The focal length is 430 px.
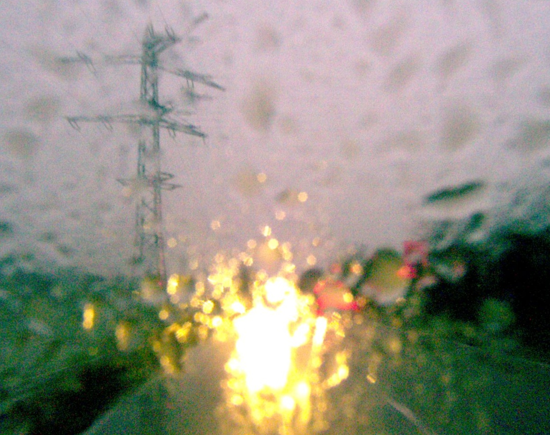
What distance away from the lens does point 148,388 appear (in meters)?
7.70

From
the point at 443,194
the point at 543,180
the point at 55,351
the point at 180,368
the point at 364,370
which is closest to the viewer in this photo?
the point at 364,370

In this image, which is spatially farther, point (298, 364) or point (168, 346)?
point (168, 346)

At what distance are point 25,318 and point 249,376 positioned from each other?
80.2 meters

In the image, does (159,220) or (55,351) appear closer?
(55,351)

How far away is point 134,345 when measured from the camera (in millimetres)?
32077

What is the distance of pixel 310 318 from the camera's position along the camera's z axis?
95.4ft

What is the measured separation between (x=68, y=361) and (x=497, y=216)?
83.4 feet

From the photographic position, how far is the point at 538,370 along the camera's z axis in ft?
28.4

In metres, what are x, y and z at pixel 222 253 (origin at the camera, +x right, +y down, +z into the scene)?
(-0.32, 0.23, 2.60)

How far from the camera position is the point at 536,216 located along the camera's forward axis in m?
18.9

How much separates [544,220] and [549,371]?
8926mm

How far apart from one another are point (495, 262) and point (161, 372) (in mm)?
16505

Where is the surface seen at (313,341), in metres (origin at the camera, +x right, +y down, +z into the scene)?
(1.38, 4.45, 15.06)

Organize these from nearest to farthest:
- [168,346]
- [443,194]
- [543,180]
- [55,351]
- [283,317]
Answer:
[168,346], [543,180], [443,194], [283,317], [55,351]

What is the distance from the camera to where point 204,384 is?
762 cm

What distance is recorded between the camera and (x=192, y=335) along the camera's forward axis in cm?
1671

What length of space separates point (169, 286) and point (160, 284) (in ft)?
3.07

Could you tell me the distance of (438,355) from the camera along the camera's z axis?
11031 millimetres

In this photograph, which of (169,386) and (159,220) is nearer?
(169,386)

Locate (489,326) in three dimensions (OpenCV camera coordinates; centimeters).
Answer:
(978, 499, 1941)

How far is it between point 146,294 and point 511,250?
35376mm

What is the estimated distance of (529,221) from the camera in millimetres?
19698
